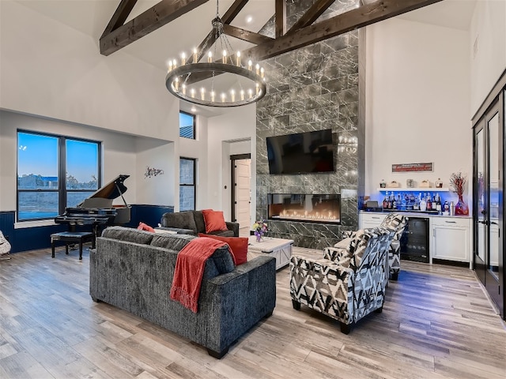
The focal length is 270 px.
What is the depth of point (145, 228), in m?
3.736
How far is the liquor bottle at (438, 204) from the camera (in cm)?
540.2
